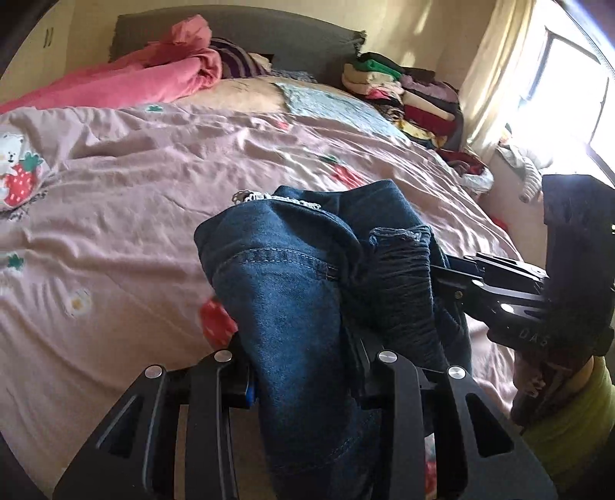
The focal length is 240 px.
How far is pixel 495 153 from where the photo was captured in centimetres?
127.9

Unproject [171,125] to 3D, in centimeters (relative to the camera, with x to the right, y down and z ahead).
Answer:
(-24.3, -23.3, 33.4)

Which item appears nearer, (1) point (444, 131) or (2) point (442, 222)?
(2) point (442, 222)

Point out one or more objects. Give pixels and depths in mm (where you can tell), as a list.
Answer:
- pink blanket (127, 81)
- pink strawberry-print cover (135, 192): 222 mm

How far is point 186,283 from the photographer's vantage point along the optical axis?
0.182 m

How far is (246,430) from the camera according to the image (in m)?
0.121

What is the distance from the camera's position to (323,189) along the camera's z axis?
32.5 cm

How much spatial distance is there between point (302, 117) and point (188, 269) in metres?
0.553

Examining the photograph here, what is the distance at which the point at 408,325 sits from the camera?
11.4cm

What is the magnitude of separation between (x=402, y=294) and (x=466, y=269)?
0.206 feet

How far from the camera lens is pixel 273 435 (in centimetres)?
7.1

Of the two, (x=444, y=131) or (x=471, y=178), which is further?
(x=444, y=131)

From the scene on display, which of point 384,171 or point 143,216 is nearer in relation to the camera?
point 143,216

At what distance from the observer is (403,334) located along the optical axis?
0.113 m

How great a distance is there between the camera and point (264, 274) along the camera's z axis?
9.9cm

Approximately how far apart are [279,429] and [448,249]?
36.0cm

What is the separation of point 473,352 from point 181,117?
0.630 metres

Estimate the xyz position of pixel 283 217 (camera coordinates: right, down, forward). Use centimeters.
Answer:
(-1.2, -2.0, 12.6)
